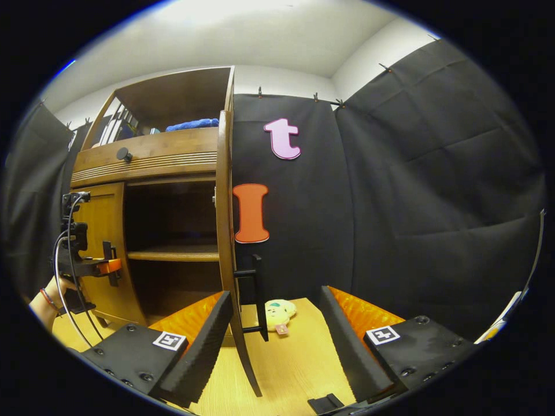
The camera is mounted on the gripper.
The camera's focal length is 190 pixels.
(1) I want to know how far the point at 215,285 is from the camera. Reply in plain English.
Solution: The range from the camera to the point at 215,285 is 730 mm.
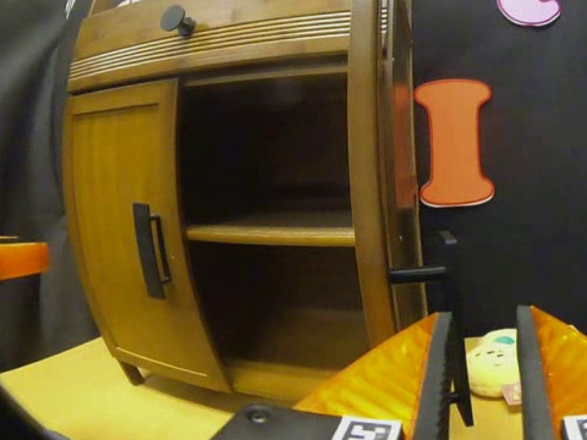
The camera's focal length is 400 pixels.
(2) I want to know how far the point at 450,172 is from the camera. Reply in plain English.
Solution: The range from the camera to the point at 450,172 is 826 mm.
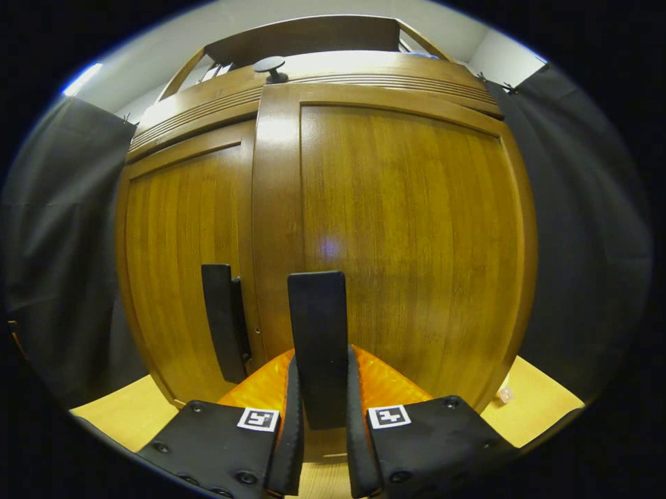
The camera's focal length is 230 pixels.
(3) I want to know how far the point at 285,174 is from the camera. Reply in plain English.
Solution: The range from the camera to the point at 285,174 is 167 mm.
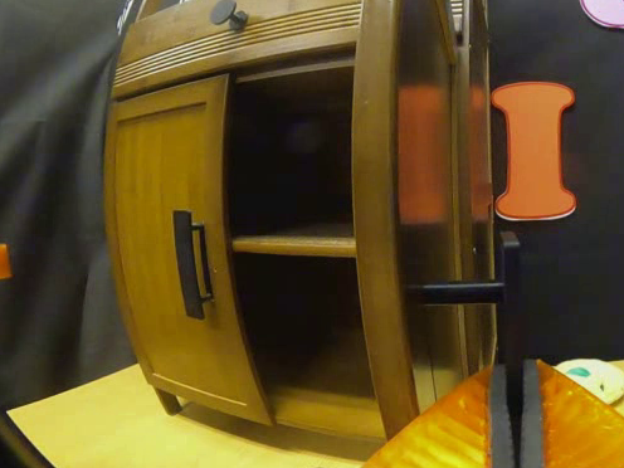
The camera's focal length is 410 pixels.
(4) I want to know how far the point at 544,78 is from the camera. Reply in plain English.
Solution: The range from the camera to the point at 544,78 is 682 mm.
